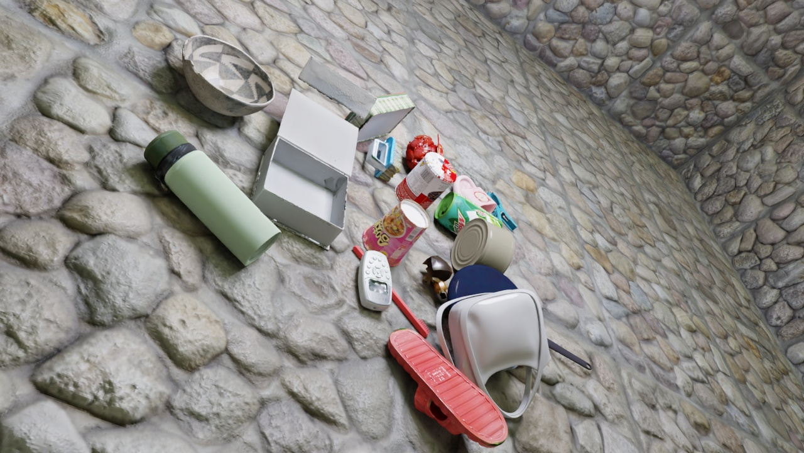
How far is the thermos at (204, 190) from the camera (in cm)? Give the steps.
Edges: (152, 139), (265, 251)
Actual size across the line of sight ≈ 24.3 cm
Size in the image = sqrt((265 - 152)^2 + (251 - 139)^2) = 159 px
Focal length ≈ 580 px
Distance = focal length * actual size / size in the image = 580 * 24.3 / 159 = 88.6 cm
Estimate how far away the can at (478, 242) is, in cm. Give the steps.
Edges: (451, 248), (515, 248)
Actual size across the line of sight ≈ 13.8 cm
Size in the image = 515 - 451 = 64 px
Distance = focal length * actual size / size in the image = 580 * 13.8 / 64 = 125.1 cm
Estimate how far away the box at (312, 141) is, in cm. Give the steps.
Edges: (350, 82), (286, 230)
Actual size across the line of sight ≈ 30.8 cm
Size in the image = sqrt((350 - 286)^2 + (230 - 82)^2) = 161 px
Distance = focal length * actual size / size in the image = 580 * 30.8 / 161 = 111.0 cm
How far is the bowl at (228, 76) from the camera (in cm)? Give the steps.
Edges: (182, 51), (273, 97)
Actual size across the line of sight ≈ 19.2 cm
Size in the image = sqrt((273 - 182)^2 + (97 - 51)^2) = 102 px
Distance = focal length * actual size / size in the image = 580 * 19.2 / 102 = 109.2 cm
